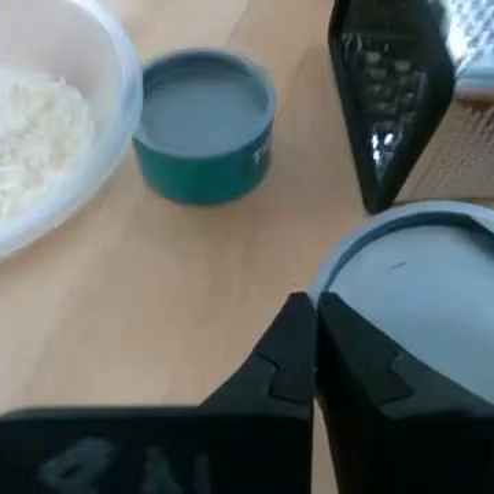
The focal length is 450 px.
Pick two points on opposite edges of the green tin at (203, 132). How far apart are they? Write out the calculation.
Actual span ~ 7.1 cm
Endpoints: (196, 205), (211, 51)
Span in pixels = sqrt((211 - 196)**2 + (205 - 51)**2) = 155 px
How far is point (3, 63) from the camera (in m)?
0.21
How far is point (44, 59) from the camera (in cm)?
21.1
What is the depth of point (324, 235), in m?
0.19
